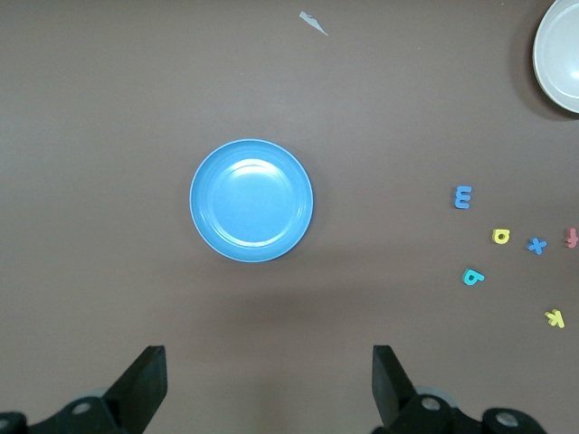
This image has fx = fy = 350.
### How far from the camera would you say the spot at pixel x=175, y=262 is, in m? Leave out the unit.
0.597

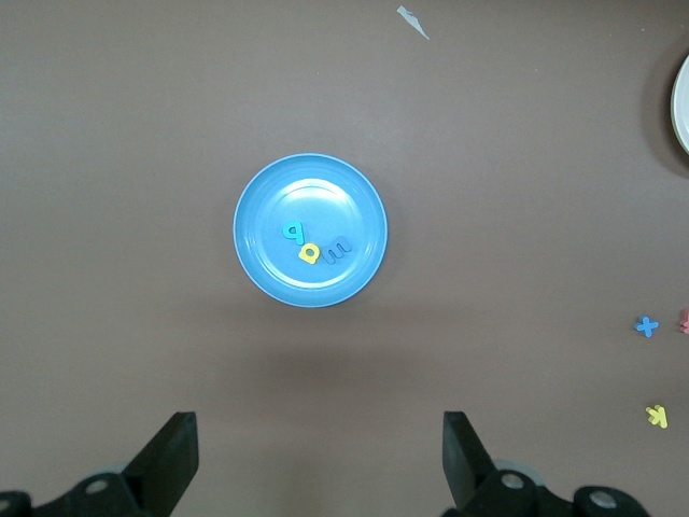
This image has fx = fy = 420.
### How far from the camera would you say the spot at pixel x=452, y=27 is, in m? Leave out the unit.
0.528

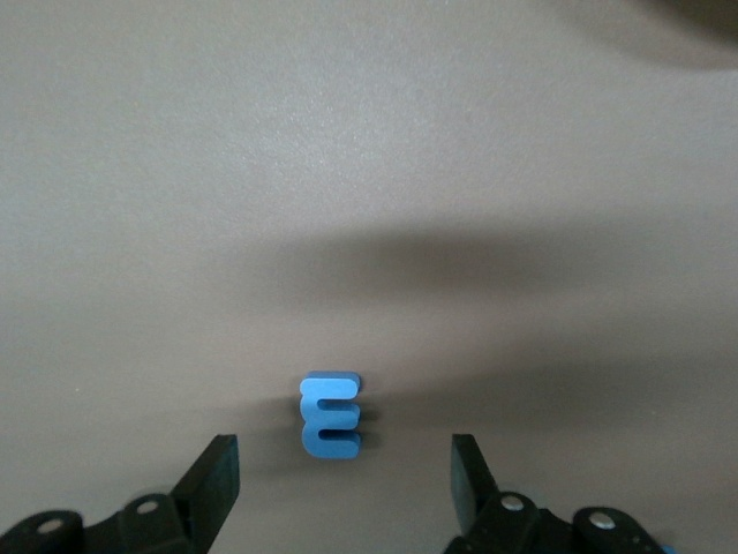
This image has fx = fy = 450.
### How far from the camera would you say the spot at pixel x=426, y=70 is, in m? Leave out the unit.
0.164

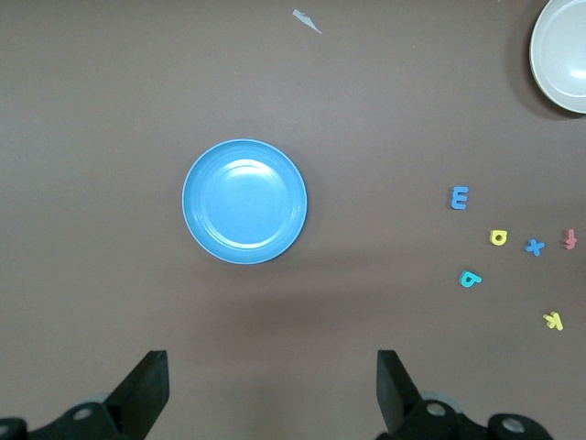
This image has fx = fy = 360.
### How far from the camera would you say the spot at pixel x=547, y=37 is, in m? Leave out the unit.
0.534

